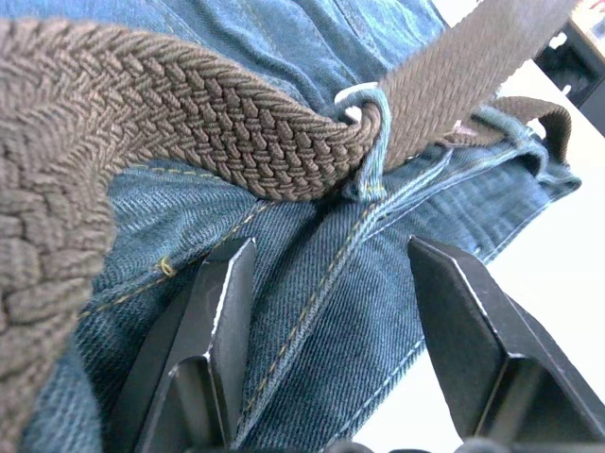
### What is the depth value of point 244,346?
8.6 cm

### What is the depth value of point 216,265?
8.0 cm

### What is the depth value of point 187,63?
8.9 cm

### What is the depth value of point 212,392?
6.4 cm

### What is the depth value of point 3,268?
6.9 cm

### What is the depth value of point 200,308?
7.0 cm

